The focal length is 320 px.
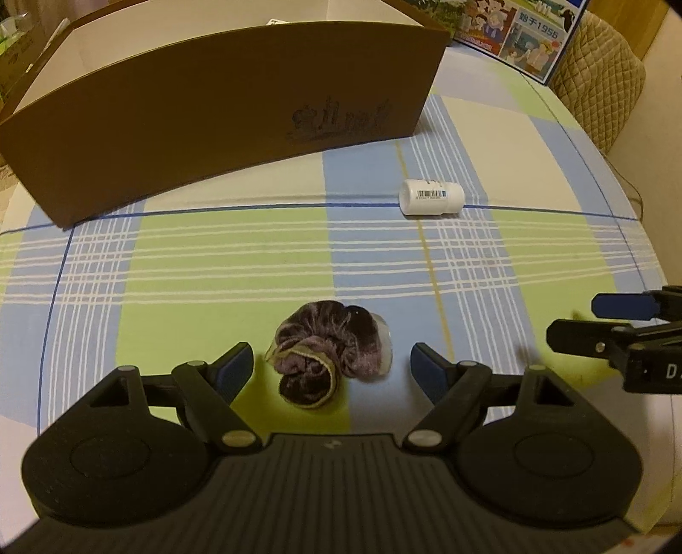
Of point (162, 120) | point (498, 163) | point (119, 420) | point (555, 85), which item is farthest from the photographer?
point (555, 85)

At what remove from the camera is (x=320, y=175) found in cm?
24.8

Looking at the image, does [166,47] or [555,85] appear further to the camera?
[555,85]

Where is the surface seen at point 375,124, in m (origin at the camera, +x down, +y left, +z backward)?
(-0.127, -0.035, -0.254)

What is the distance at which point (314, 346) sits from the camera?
141mm

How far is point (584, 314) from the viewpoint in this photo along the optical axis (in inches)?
8.61

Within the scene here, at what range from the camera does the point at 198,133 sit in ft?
0.630

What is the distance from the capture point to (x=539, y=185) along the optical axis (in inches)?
11.21

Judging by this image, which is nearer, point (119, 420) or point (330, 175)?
point (119, 420)

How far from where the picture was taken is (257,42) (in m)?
0.149

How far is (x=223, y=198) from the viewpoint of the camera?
8.99 inches

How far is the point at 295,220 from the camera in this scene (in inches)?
8.93

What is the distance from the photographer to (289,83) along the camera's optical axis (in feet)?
0.611

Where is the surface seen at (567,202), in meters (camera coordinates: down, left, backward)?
(-0.078, -0.261, -0.282)

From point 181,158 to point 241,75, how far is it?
78mm

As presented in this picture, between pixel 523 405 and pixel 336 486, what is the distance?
5.1 centimetres

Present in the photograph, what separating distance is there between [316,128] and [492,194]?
0.169 meters

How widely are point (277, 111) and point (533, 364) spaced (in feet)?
0.857

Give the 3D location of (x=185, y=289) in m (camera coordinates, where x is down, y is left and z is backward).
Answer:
(0.012, 0.098, -0.193)

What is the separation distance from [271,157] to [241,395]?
0.181m

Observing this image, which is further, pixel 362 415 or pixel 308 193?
pixel 308 193

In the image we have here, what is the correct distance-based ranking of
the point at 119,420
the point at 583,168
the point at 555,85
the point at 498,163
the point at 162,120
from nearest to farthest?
the point at 119,420 → the point at 162,120 → the point at 498,163 → the point at 583,168 → the point at 555,85

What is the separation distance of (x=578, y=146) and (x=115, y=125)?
0.548m
